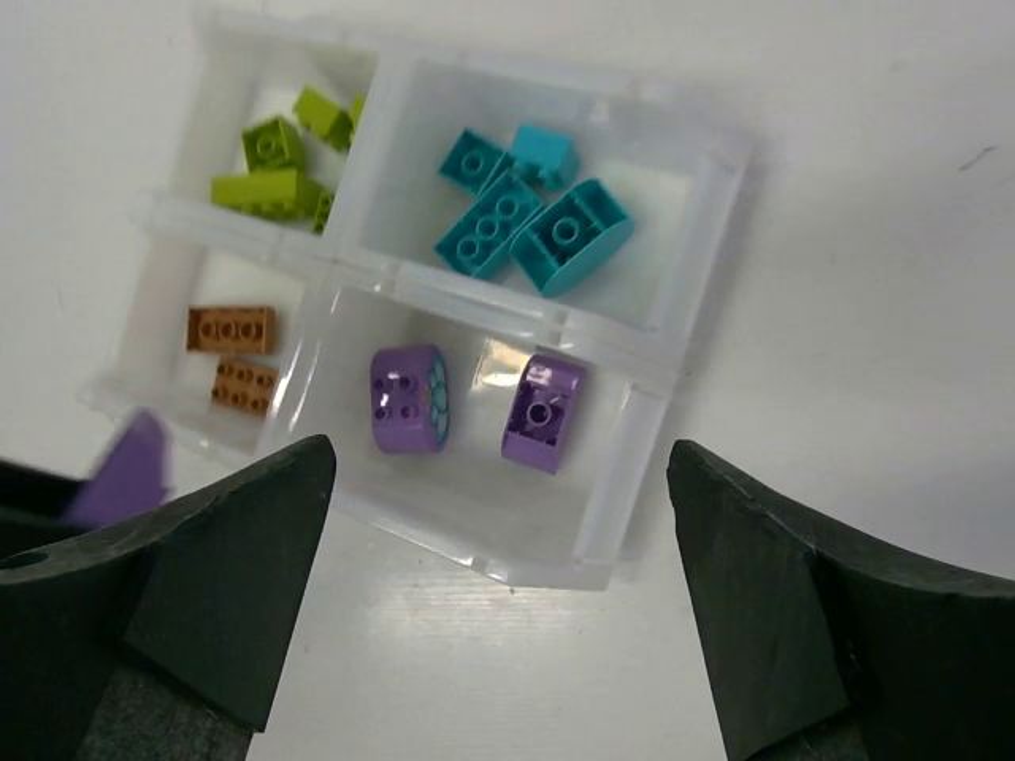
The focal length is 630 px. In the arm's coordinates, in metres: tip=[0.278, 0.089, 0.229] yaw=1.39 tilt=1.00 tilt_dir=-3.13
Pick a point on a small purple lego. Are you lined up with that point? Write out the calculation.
Small purple lego: at (551, 381)
Where the gripper would land, going straight down: (614, 445)
Gap right in the image ≈ -0.037 m
Gap up in the image ≈ 0.035 m
Image right, in the arm's axes = (cos(yaw), sin(yaw)) = (cos(1.39), sin(1.39)) = (0.180, 0.984)
Image up, in the arm's axes = (-sin(yaw), cos(yaw)) = (-0.984, 0.180)
Move = gap right × image right + gap up × image up = -0.037 × (0.180, 0.984) + 0.035 × (-0.984, 0.180) = (-0.041, -0.030) m
New position = tip + move = (0.278, 0.089) + (-0.041, -0.030) = (0.237, 0.059) m
Length of the move = √((-0.041)² + (-0.030)²) = 0.051 m
Lined up (within 0.02 m)? 0.051 ≥ 0.02, so no
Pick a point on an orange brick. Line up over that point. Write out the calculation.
Orange brick: at (216, 328)
Where the gripper would land, going straight down: (614, 445)
Gap right in the image ≈ -0.267 m
Gap up in the image ≈ 0.076 m
Image right, in the arm's axes = (cos(yaw), sin(yaw)) = (cos(1.39), sin(1.39)) = (0.180, 0.984)
Image up, in the arm's axes = (-sin(yaw), cos(yaw)) = (-0.984, 0.180)
Move = gap right × image right + gap up × image up = -0.267 × (0.180, 0.984) + 0.076 × (-0.984, 0.180) = (-0.123, -0.249) m
New position = tip + move = (0.278, 0.089) + (-0.123, -0.249) = (0.155, -0.160) m
Length of the move = √((-0.123)² + (-0.249)²) = 0.278 m
Lined up before the move (within 0.02 m)? 0.278 ≥ 0.02, so no
